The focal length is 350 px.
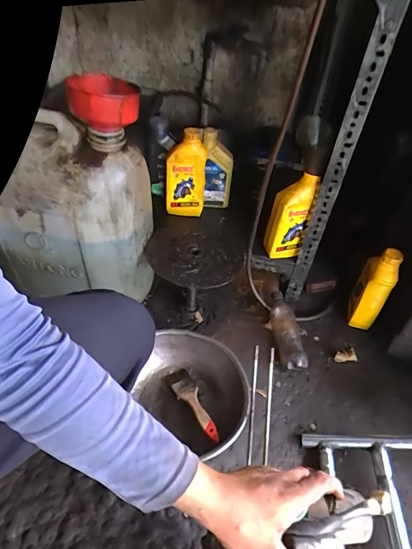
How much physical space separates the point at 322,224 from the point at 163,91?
0.788 meters

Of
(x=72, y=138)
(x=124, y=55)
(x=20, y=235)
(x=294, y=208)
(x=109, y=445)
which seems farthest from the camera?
(x=124, y=55)

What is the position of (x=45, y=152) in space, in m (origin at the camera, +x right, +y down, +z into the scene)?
(-0.282, -0.215, 0.620)

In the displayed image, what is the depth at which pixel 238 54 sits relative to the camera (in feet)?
3.493

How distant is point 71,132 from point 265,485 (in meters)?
0.610

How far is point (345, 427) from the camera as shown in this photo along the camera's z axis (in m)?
0.758

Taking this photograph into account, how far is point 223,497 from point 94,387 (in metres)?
0.164

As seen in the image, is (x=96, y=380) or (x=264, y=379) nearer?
(x=96, y=380)

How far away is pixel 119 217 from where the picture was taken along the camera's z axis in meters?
0.661

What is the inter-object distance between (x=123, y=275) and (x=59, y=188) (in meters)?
0.230

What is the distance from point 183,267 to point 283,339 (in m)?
0.293

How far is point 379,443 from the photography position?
2.140 feet

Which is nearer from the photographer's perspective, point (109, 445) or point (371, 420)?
point (109, 445)

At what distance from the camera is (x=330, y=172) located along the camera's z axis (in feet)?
2.363

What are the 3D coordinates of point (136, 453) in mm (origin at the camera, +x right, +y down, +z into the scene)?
(-66, 168, 331)

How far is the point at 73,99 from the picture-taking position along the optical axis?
0.550 m

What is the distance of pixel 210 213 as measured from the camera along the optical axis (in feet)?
3.436

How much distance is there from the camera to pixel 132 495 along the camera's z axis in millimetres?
340

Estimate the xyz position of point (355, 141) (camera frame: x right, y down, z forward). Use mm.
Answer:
(284, -254, 672)

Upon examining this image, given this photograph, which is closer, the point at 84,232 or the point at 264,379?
the point at 84,232

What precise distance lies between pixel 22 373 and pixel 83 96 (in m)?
0.424

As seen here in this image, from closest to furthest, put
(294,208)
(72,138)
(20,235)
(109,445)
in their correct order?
(109,445)
(72,138)
(20,235)
(294,208)

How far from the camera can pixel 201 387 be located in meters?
0.771
